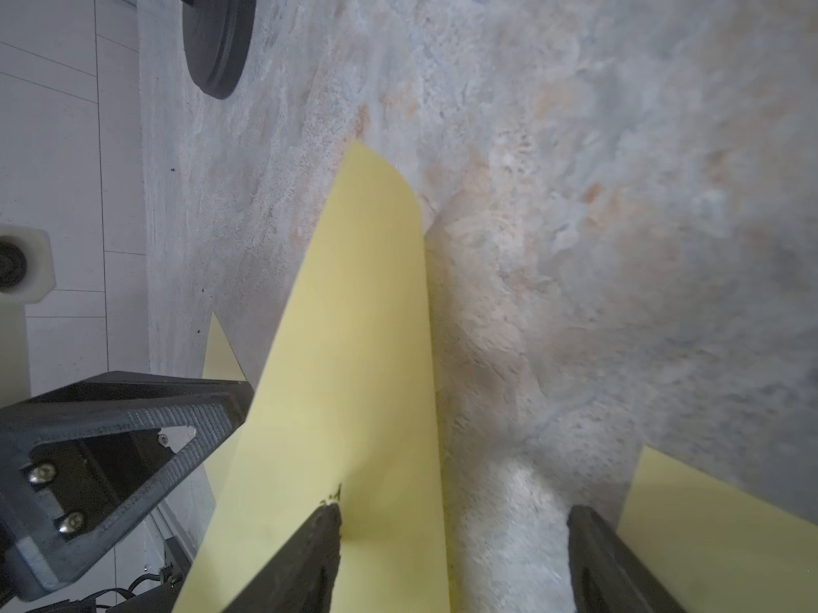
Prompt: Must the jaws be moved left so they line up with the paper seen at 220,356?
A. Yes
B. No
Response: A. Yes

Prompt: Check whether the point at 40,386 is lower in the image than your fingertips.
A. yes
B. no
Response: B. no

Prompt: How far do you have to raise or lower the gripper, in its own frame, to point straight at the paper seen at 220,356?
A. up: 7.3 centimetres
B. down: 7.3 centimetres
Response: B. down: 7.3 centimetres

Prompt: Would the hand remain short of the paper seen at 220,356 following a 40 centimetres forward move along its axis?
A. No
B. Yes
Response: A. No

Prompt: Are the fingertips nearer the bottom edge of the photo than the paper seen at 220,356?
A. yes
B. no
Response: A. yes

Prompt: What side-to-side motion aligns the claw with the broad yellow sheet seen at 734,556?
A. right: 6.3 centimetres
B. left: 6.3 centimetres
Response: A. right: 6.3 centimetres

